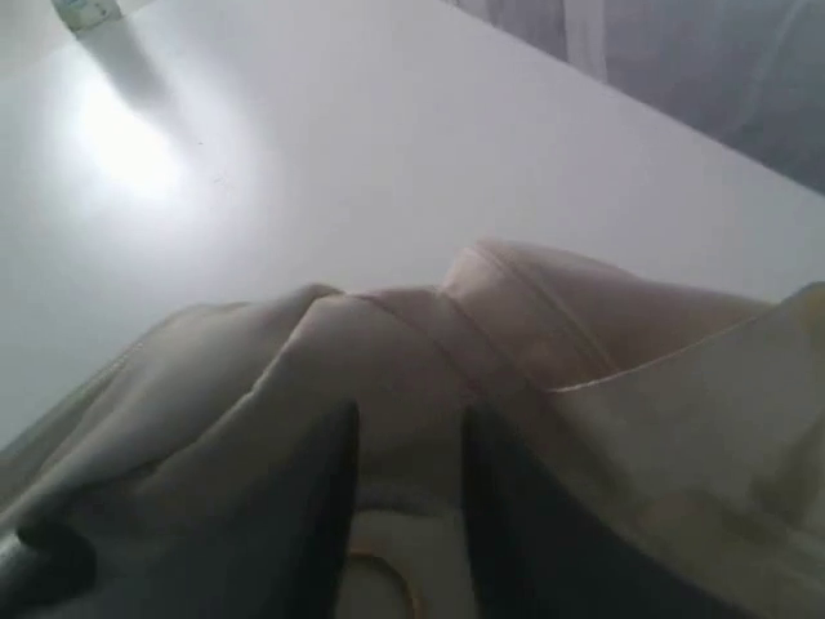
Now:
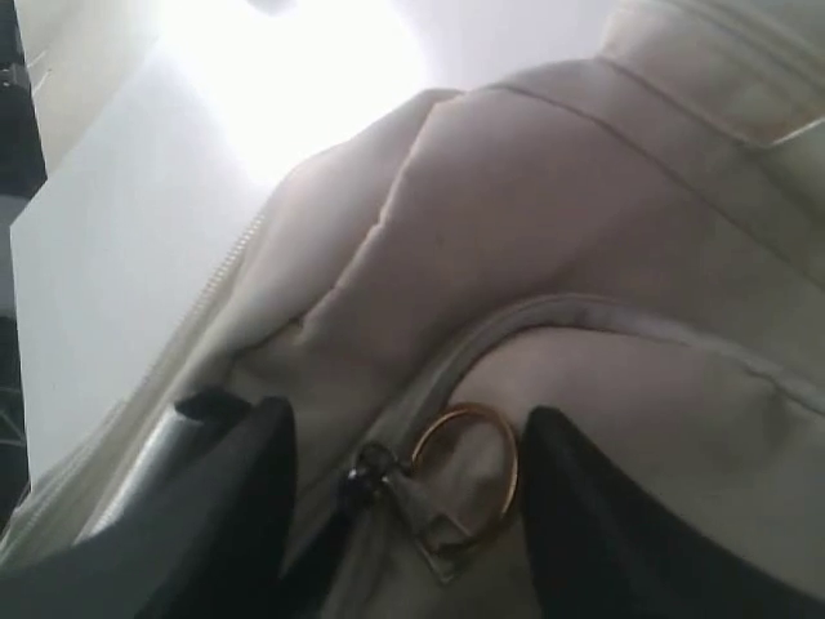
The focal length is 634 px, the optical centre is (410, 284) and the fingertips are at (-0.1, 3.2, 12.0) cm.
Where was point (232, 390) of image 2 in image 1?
[69, 523]
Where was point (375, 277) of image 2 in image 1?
[235, 438]
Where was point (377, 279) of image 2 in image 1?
[236, 440]
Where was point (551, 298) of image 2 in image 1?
[384, 484]
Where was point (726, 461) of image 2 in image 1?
out of view
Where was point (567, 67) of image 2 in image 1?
[420, 295]
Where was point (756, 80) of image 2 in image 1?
[542, 339]
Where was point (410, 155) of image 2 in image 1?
[289, 340]
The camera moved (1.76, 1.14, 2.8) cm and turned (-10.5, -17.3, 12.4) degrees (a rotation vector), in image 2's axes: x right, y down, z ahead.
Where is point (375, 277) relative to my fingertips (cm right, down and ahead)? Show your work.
In image 1: (235, 438)
Lens distortion: small
Without the rotation = (235, 438) rotated by (10.5, 17.3, -12.4) degrees = (454, 328)
Parallax in x = 454 − 375 = 79 px
Pixels from centre = 454 − 410 = 44 px
Depth = (focal length × move right − pixels from centre × move ahead) ÷ parallax = (634 × 1.76 − 44 × 2.8) ÷ 79 = (1115.84 − 123.2) ÷ 79 = 992.64 ÷ 79 = 12.6 cm
Right of the camera = (x − centre x) × depth ÷ focal length = (375 − 410) × 12.6 ÷ 634 = -0.7 cm
Down from the camera = (y − centre y) × depth ÷ focal length = (277 − 284) × 12.6 ÷ 634 = -0.1 cm
Offset = (right, down, depth) − fingertips = (-0.7, -0.1, 12.6) − (-0.1, 3.2, 12.0) = (-0.6, -3.3, 0.6) cm
Between the fingers? no
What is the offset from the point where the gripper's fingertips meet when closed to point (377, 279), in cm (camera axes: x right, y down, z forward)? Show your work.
In image 1: (236, 440)
Lens distortion: small
Without the rotation = (236, 440) rotated by (10.5, 17.3, -12.4) degrees = (456, 330)
Parallax in x = 456 − 377 = 79 px
Pixels from centre = 456 − 410 = 46 px
Depth = (focal length × move right − pixels from centre × move ahead) ÷ parallax = (634 × 1.76 − 46 × 2.8) ÷ 79 = (1115.84 − 128.8) ÷ 79 = 987.04 ÷ 79 = 12.5 cm
Right of the camera = (x − centre x) × depth ÷ focal length = (377 − 410) × 12.5 ÷ 634 = -0.7 cm
Down from the camera = (y − centre y) × depth ÷ focal length = (279 − 284) × 12.5 ÷ 634 = -0.1 cm
Offset = (right, down, depth) − fingertips = (-0.7, -0.1, 12.5) − (-0.1, 3.2, 12.0) = (-0.6, -3.3, 0.5) cm
Between the fingers? no
